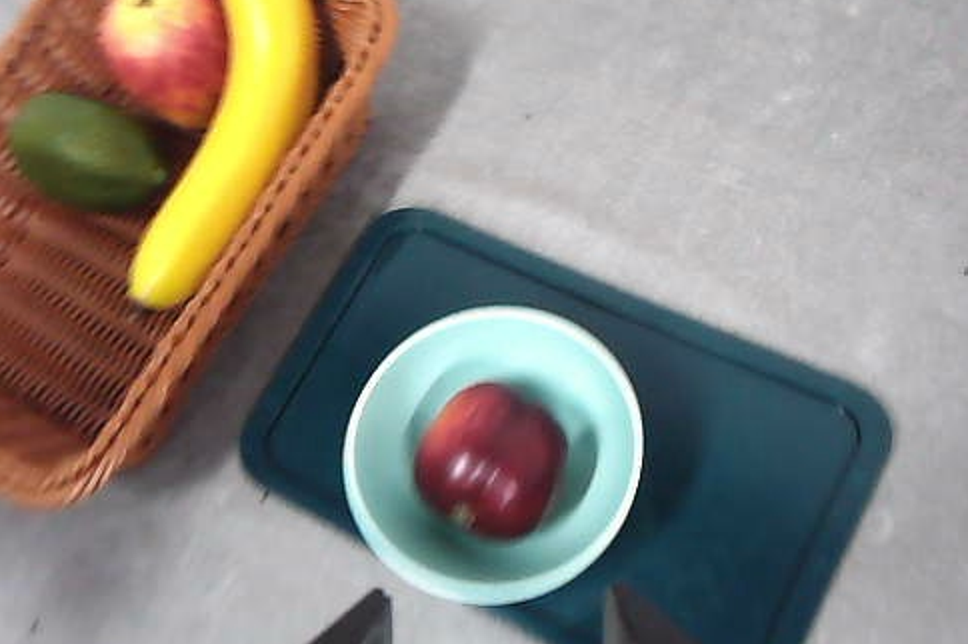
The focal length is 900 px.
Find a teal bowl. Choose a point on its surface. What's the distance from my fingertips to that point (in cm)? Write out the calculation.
Where the fingertips would meet: at (501, 617), depth ≈ 12.3 cm
Teal bowl: at (599, 491), depth ≈ 37.2 cm
Ahead = object depth − fingertip depth = 37.2 − 12.3 = 24.9 cm
Right of the fingertips ≈ 4.2 cm
Down from the fingertips ≈ 0.7 cm
Straight-line distance = √(ahead² + right² + down²) = √(24.9² + 4.2² + 0.7²) = 25.3 cm
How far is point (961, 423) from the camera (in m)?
0.388
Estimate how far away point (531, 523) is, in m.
0.370
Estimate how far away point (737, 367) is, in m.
0.409
